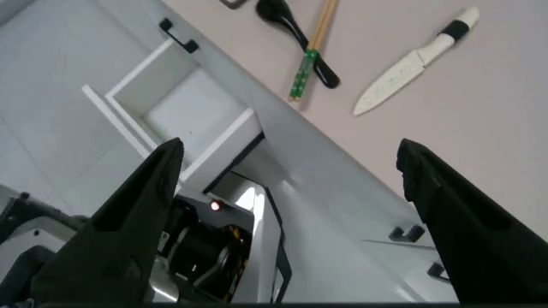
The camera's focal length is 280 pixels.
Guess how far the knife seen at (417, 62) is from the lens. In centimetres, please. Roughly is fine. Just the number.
33
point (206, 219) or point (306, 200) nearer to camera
point (206, 219)
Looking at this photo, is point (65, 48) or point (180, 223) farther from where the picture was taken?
point (65, 48)
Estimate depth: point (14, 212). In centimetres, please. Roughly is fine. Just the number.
36
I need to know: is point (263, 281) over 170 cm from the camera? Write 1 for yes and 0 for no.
0
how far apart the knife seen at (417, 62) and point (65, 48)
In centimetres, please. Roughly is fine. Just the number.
155
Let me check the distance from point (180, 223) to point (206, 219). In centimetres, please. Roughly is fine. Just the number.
10
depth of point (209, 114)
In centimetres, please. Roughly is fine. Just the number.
79
